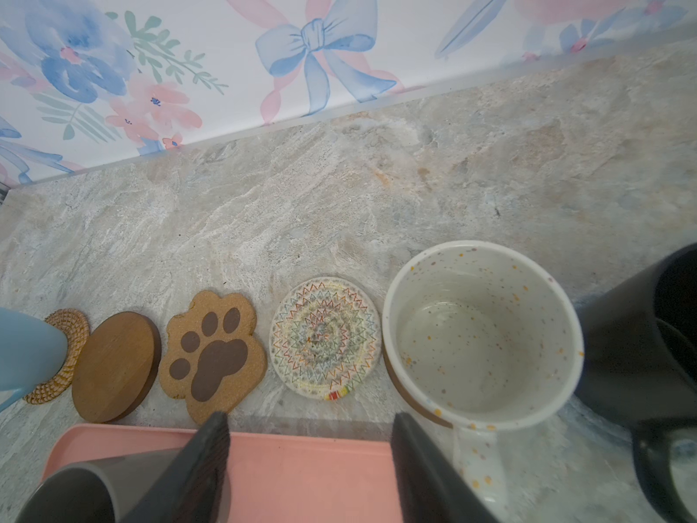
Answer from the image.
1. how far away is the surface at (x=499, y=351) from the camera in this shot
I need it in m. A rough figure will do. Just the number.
0.23
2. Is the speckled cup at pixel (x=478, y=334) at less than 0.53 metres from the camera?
yep
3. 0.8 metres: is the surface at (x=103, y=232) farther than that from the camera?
nope
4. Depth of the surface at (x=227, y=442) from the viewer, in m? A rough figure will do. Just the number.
0.09
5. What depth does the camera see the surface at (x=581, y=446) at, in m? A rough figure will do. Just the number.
0.22
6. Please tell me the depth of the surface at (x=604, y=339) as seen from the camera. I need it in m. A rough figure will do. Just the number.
0.19
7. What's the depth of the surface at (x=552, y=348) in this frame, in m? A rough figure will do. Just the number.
0.17
